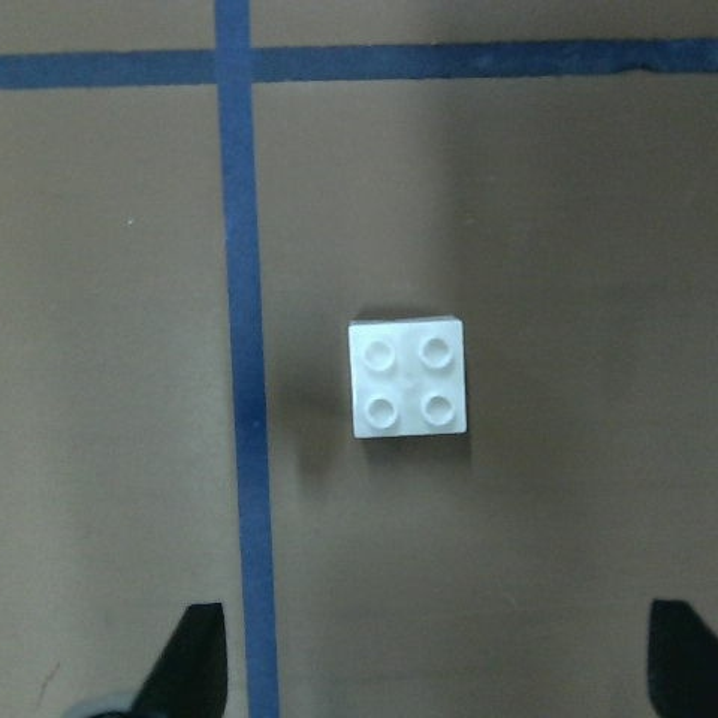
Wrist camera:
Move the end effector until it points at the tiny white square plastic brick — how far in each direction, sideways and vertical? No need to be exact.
Left: 0.01 m, up: 0.05 m
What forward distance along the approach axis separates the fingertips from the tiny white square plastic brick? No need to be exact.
0.03 m
